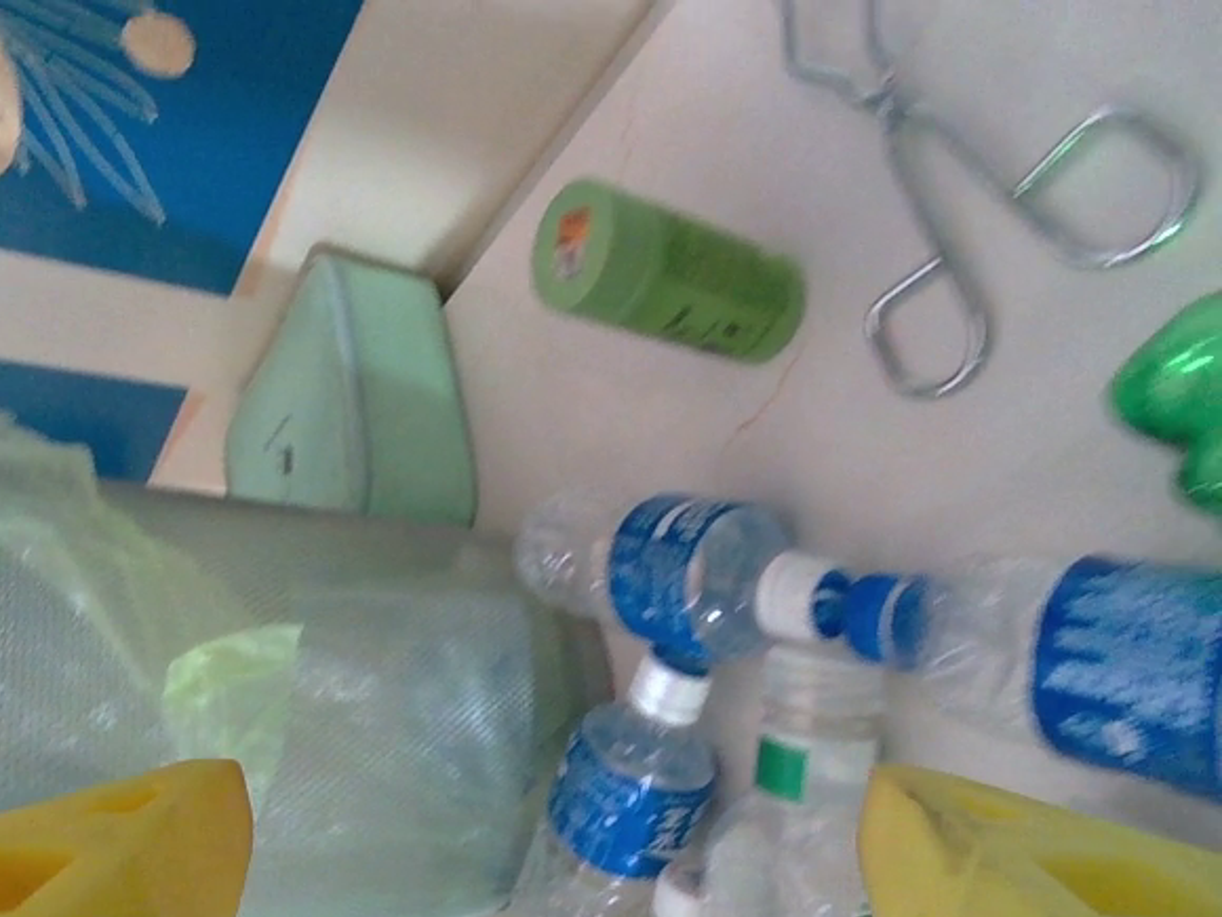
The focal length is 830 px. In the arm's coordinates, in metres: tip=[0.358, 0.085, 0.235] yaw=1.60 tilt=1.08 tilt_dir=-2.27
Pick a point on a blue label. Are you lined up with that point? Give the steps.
Blue label: at (1130, 633)
Where the gripper would land if lowered vertically: (1141, 722)
Offset right in the image ~ 0.000 m
Offset up in the image ~ 0.020 m
Image right, in the arm's axes = (cos(yaw), sin(yaw)) = (cos(1.60), sin(1.60)) = (-0.029, 1.000)
Image up, in the arm's axes = (-sin(yaw), cos(yaw)) = (-1.000, -0.029)
Move = offset right * image right + offset up * image up = 0.000 * (-0.029, 1.000) + 0.020 * (-1.000, -0.029) = (-0.020, -0.001) m
Target = tip + move = (0.358, 0.085) + (-0.020, -0.001) = (0.338, 0.084) m
Length of the move = sqrt((-0.020)**2 + (-0.001)**2) = 0.02002 m
Lined up (within 0.02 m)? 0.02002 >= 0.02, so no
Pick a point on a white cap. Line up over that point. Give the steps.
White cap: at (662, 694)
Where the gripper would land if lowered vertically: (1141, 722)
Offset right in the image ~ -0.172 m
Offset up in the image ~ -0.002 m
Image right, in the arm's axes = (cos(yaw), sin(yaw)) = (cos(1.60), sin(1.60)) = (-0.029, 1.000)
Image up, in the arm's axes = (-sin(yaw), cos(yaw)) = (-1.000, -0.029)
Move = offset right * image right + offset up * image up = -0.172 * (-0.029, 1.000) + (-0.002) * (-1.000, -0.029) = (0.007, -0.172) m
Target = tip + move = (0.358, 0.085) + (0.007, -0.172) = (0.365, -0.087) m
Length of the move = sqrt(0.007**2 + (-0.172)**2) = 0.172 m
Already lined up (within 0.02 m)? 0.172 >= 0.02, so no
